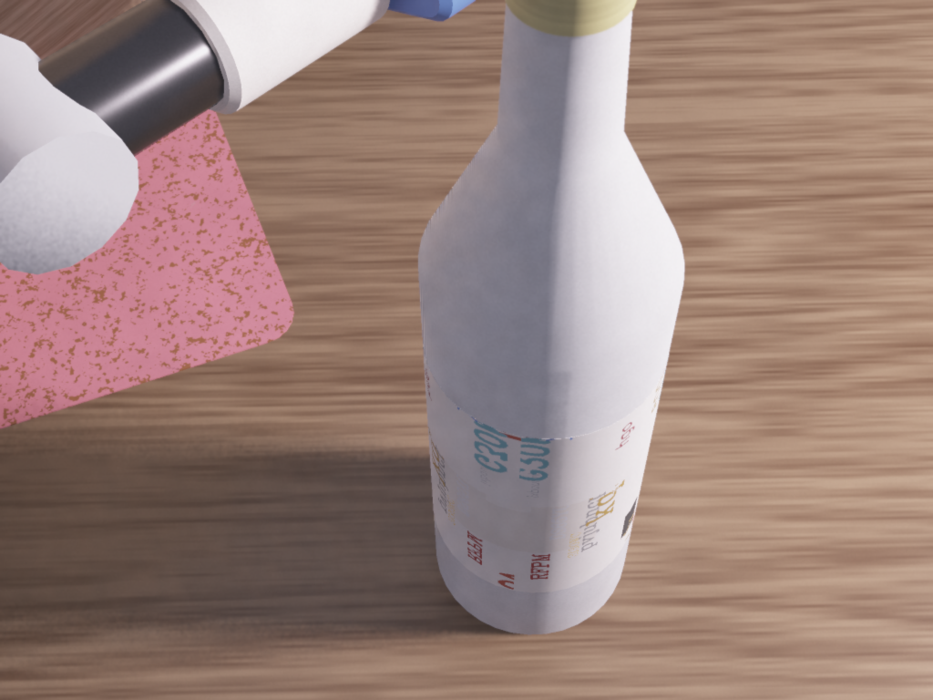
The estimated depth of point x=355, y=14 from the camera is 47.6 centimetres.
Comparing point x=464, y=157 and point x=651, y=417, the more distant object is point x=464, y=157.
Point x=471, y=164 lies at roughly 35.1 centimetres from the camera.
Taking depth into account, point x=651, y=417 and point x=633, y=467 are 2.3 centimetres apart.
